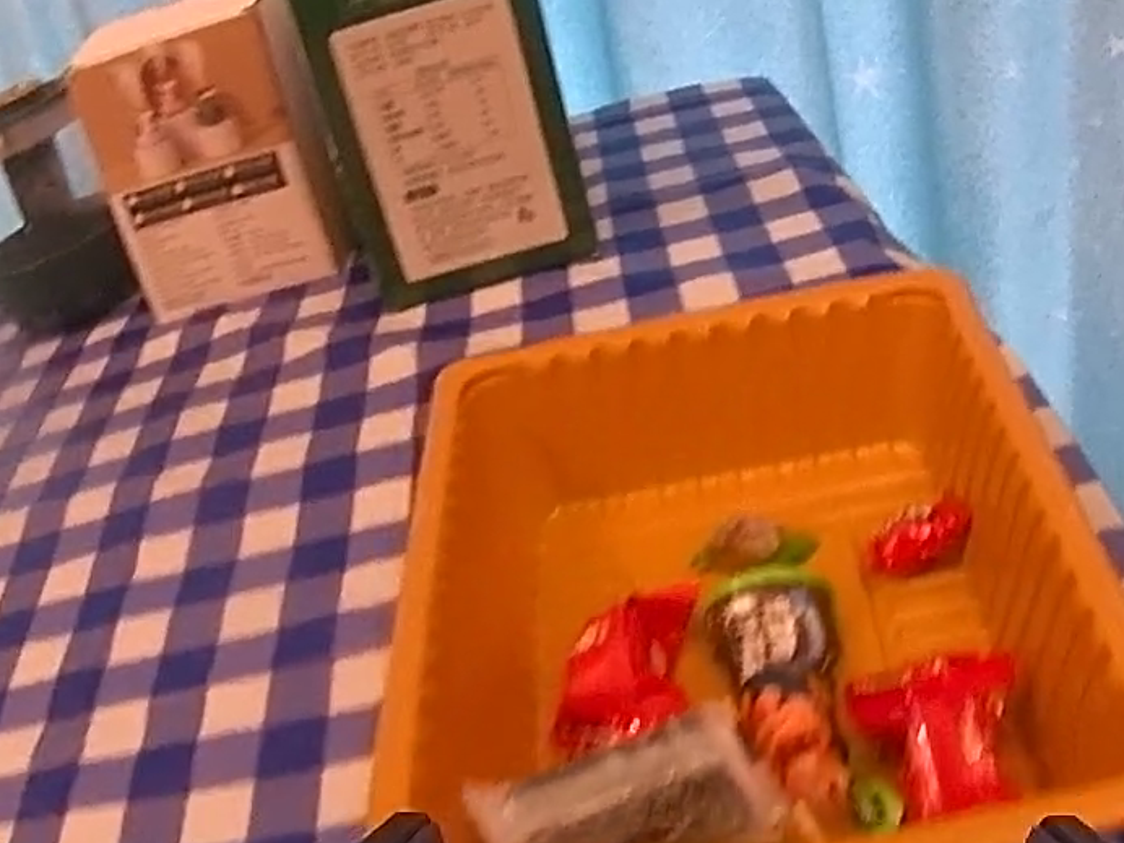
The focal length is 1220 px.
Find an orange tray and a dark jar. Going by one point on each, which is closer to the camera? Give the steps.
Orange tray: at (479, 463), depth ≈ 46.4 cm
Dark jar: at (36, 220), depth ≈ 73.5 cm
Depths: 46.4 < 73.5
Answer: orange tray
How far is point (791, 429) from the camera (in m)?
0.501
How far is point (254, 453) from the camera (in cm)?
58.3
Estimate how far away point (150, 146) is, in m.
0.660
